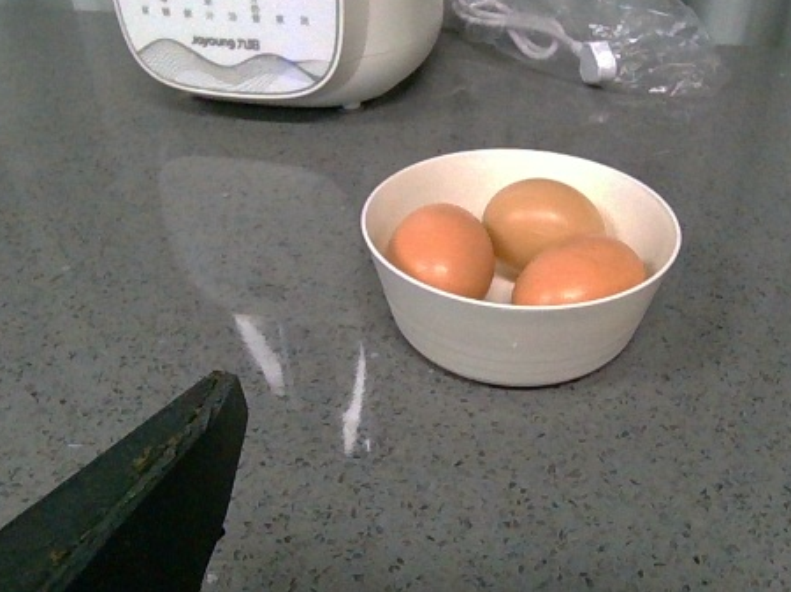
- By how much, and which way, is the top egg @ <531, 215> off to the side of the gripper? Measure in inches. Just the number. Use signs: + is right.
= +0.8
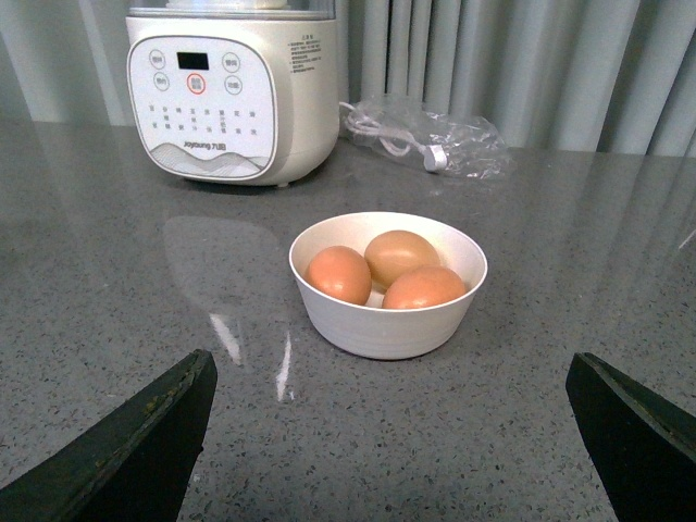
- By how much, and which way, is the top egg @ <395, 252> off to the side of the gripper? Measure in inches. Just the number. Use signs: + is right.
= +0.8
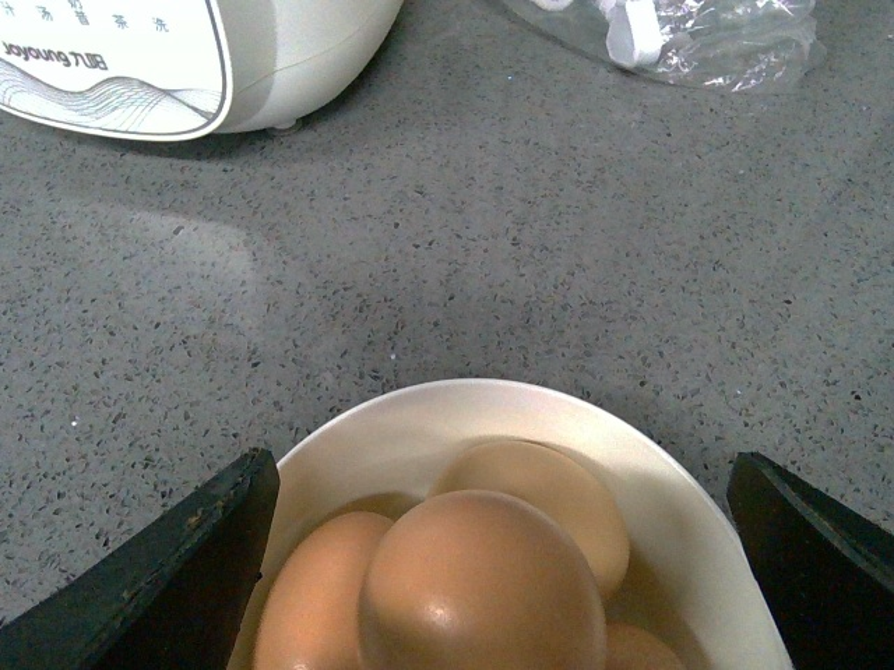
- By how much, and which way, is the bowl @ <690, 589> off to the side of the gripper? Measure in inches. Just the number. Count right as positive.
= +1.8
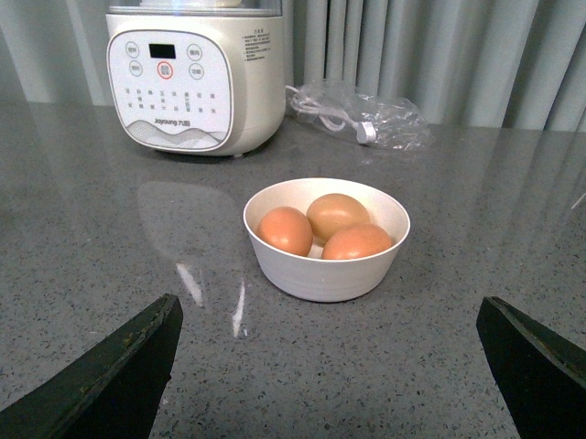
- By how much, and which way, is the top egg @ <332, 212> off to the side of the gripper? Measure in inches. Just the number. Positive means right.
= +0.8
